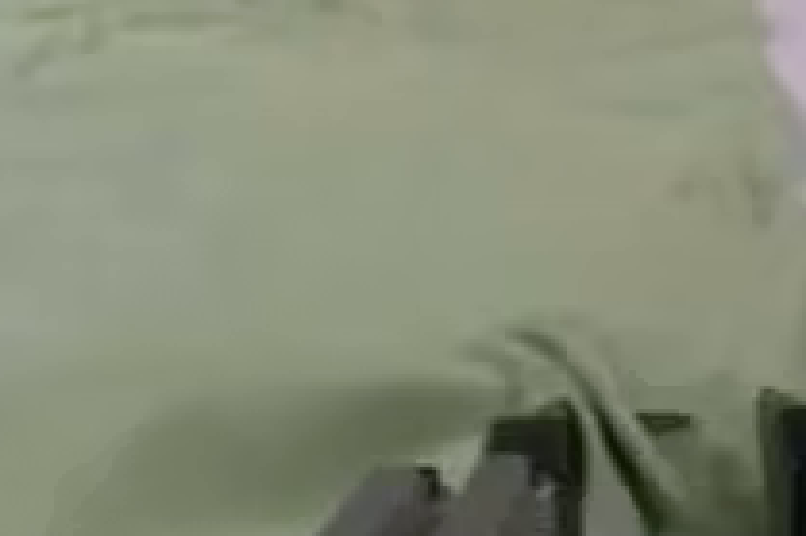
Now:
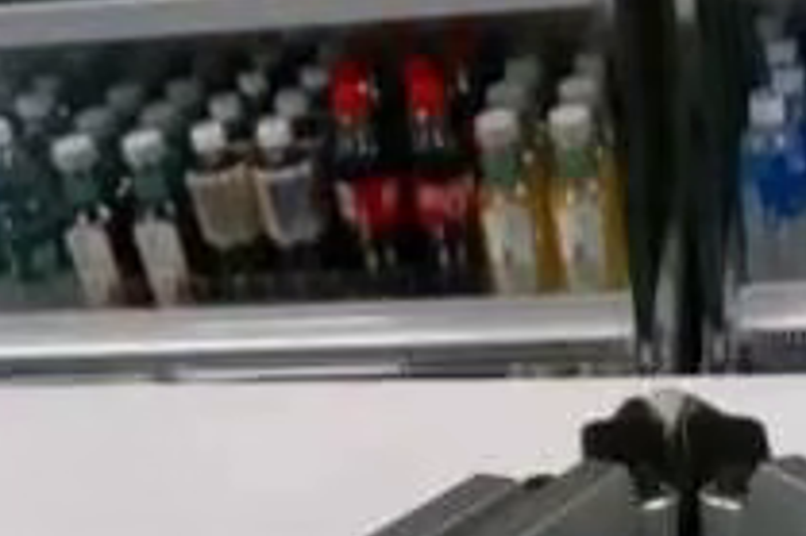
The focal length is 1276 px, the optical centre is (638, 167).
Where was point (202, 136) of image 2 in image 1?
out of view
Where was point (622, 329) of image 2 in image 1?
hidden
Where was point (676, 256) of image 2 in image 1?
hidden
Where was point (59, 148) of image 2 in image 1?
out of view
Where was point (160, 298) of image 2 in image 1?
out of view
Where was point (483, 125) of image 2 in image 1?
out of view
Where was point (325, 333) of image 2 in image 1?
hidden
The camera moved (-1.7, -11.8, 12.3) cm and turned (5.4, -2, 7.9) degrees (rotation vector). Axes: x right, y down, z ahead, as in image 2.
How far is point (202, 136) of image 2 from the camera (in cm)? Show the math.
Match in image 1: out of view, so can't triangulate
Depth ≈ 124.1 cm
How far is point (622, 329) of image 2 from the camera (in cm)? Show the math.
Match in image 1: hidden, so can't triangulate
Depth ≈ 119.9 cm
